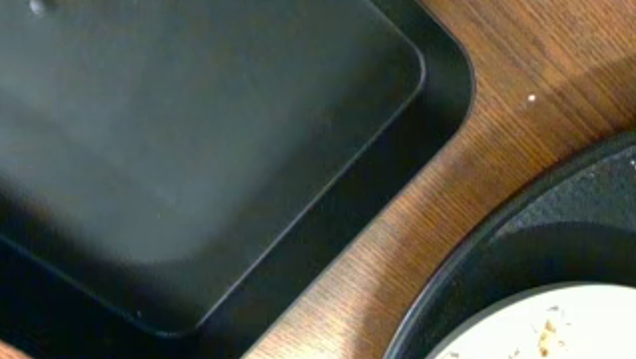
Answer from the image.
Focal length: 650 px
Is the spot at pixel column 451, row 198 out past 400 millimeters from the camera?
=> nope
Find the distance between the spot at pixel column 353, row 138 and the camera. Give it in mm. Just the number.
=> 275
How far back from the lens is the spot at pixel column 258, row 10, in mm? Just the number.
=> 256
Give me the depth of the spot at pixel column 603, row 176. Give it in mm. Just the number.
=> 286
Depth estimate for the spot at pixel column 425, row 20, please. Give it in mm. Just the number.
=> 237
